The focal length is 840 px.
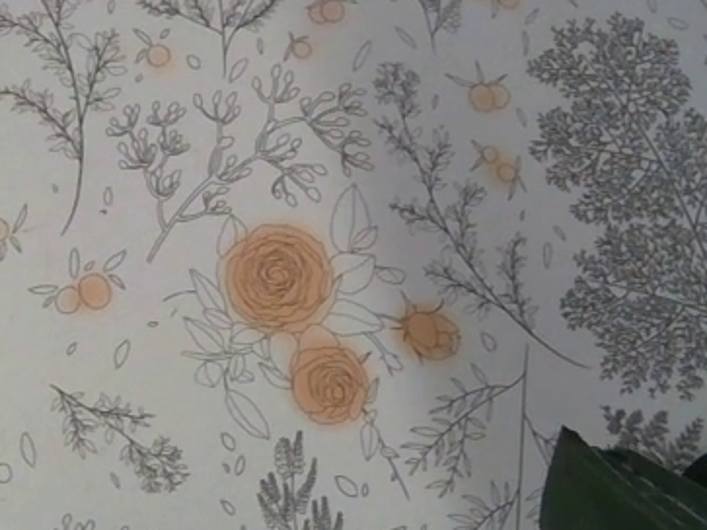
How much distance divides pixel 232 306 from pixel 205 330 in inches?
0.50

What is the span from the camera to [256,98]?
0.313 metres

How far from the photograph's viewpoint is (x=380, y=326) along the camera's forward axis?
305 millimetres

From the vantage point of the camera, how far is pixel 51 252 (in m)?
0.288

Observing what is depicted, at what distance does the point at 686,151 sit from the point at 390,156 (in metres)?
0.110

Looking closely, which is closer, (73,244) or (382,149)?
(73,244)

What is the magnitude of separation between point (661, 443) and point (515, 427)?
5.0cm

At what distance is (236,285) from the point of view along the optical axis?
0.298m

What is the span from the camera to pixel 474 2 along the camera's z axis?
33.6 cm

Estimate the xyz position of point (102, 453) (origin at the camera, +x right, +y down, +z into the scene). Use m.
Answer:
(-0.086, 0.065, 0.279)

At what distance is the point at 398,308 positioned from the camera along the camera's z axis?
0.308 m

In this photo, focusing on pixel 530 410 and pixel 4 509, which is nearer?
pixel 4 509

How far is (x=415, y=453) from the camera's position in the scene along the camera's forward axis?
0.299 m

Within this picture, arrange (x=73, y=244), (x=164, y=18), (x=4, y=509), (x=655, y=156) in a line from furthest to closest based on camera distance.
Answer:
(x=655, y=156), (x=164, y=18), (x=73, y=244), (x=4, y=509)

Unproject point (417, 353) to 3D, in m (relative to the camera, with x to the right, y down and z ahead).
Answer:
(0.021, 0.031, 0.306)

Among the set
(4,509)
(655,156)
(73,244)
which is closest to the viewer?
(4,509)

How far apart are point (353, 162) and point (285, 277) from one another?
0.166ft

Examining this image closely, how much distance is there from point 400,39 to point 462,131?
0.043 m

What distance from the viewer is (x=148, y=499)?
0.917ft

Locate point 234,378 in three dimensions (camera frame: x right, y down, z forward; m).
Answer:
(-0.042, 0.040, 0.292)

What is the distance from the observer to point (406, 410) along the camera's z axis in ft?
0.989
